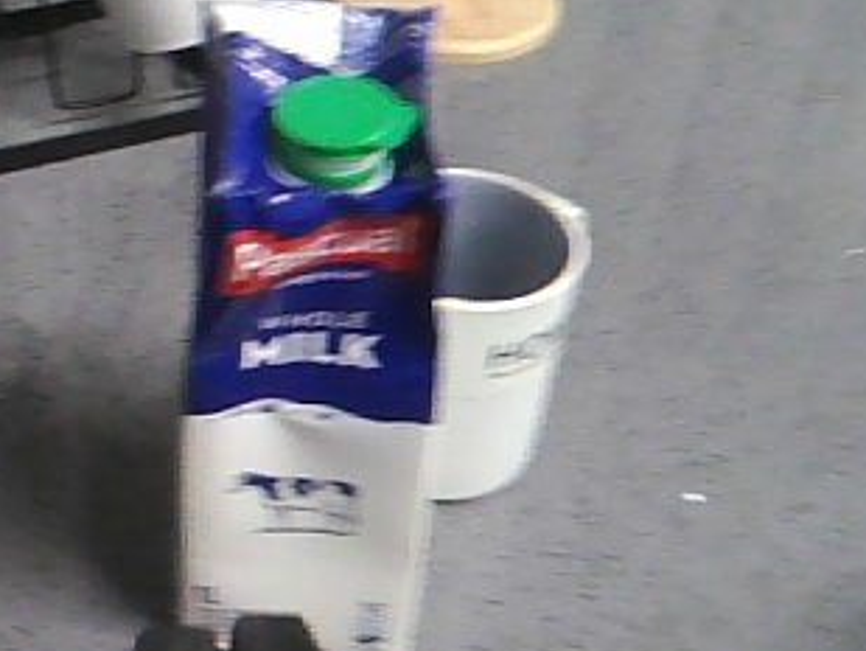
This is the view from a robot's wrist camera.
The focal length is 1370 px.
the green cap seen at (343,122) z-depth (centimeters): 34.2
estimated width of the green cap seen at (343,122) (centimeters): 3.4
